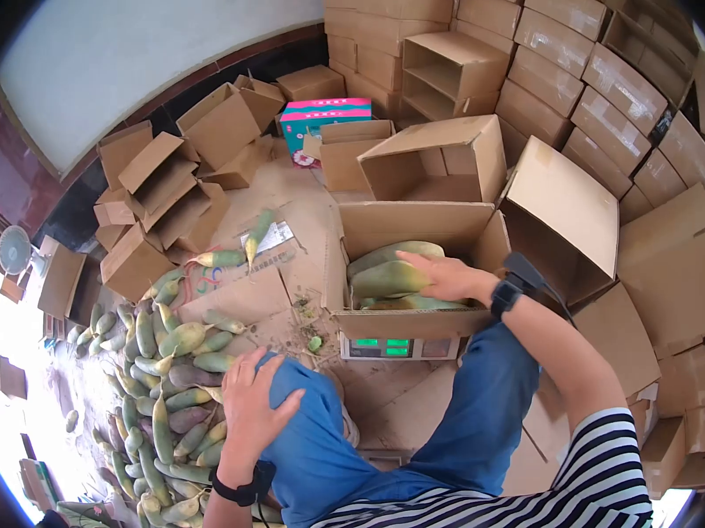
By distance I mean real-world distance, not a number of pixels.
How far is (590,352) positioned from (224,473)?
0.470 m

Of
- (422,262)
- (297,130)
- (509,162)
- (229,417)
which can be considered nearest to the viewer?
(229,417)

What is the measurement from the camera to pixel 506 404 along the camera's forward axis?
0.951 ft

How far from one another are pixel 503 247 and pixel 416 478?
46.4 cm

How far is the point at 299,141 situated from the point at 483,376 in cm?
97.6

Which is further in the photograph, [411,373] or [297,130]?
[297,130]

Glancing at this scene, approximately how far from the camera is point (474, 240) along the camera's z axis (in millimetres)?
579

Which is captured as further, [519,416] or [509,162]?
[509,162]

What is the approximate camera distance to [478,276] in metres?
0.366

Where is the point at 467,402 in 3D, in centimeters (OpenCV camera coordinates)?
(16.8, 20.5, 33.8)

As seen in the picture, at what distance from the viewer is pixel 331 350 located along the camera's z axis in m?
0.780

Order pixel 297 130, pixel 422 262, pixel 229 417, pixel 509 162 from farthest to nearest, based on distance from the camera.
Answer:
pixel 297 130 > pixel 509 162 > pixel 422 262 > pixel 229 417

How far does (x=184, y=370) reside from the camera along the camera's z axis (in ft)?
2.157

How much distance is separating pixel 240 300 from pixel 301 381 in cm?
57.8

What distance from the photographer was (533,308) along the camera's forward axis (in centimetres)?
28.2

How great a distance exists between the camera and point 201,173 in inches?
39.20

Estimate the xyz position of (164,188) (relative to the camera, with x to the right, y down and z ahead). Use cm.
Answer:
(-66.8, -26.9, 76.6)

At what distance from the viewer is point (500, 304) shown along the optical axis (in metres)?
0.319

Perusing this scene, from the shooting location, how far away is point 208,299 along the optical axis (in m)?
0.830

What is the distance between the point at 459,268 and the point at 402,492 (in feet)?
1.172

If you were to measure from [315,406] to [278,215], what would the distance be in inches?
31.18

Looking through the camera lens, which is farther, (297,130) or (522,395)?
(297,130)

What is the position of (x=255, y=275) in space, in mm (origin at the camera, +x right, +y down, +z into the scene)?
(-324, 37, 871)
